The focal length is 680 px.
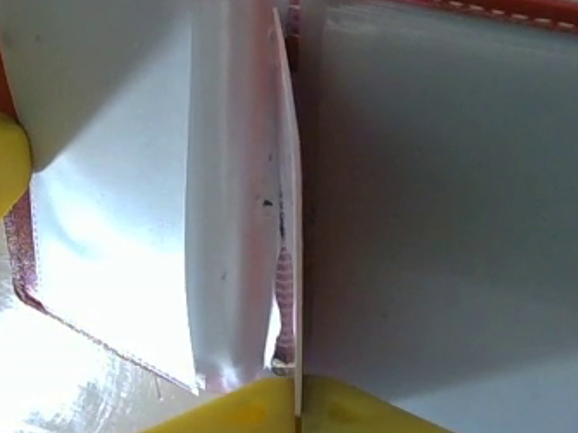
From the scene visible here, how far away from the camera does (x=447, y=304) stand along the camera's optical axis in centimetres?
12.4

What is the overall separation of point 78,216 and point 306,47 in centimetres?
7.8

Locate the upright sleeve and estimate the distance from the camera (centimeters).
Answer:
(282, 206), 12.5 centimeters

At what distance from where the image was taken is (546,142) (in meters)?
0.099

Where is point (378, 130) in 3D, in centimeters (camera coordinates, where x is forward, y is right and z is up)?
(11.2, 1.5, 1.4)

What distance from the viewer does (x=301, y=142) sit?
120 millimetres

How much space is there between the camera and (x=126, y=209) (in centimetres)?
15.1

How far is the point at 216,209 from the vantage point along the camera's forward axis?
0.431 feet

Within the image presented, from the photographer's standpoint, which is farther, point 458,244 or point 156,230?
point 156,230

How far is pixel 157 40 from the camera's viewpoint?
12.3 centimetres

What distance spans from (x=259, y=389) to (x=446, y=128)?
4.9 cm

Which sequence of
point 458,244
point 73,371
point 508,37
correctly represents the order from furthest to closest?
point 73,371 → point 458,244 → point 508,37

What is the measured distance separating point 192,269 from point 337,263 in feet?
0.103

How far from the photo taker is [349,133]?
0.115 m

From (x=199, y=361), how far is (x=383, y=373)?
0.041 metres

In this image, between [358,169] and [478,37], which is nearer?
[478,37]

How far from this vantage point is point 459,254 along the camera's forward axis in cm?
11.7

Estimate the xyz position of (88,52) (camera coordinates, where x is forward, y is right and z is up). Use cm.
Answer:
(13.2, -4.0, 3.3)
